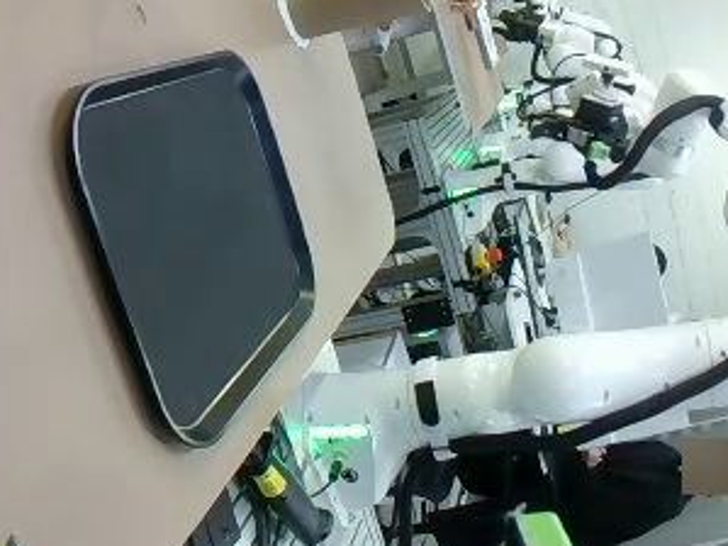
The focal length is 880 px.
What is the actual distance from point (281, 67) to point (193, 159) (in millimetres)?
354

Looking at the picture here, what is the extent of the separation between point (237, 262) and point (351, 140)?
1.792 ft

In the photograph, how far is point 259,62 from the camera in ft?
3.210

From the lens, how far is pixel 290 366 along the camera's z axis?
32.82 inches

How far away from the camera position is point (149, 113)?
0.671 meters

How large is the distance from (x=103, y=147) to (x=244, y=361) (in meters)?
0.250

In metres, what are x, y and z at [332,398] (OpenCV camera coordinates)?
(-0.040, 0.164, 1.152)

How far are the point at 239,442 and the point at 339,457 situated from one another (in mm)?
459

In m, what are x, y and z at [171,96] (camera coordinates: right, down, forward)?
(-0.160, -0.149, 0.719)

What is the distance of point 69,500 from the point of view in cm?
47.0

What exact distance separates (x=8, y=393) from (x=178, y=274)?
24.3 cm

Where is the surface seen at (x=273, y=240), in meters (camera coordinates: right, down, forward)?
(-0.091, -0.033, 0.895)

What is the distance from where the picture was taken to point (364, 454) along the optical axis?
3.732 feet

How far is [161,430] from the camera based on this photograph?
590 millimetres

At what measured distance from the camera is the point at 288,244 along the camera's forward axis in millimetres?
919

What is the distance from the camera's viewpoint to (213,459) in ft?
2.165

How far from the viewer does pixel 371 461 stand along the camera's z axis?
44.92 inches

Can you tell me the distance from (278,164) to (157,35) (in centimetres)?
22.2
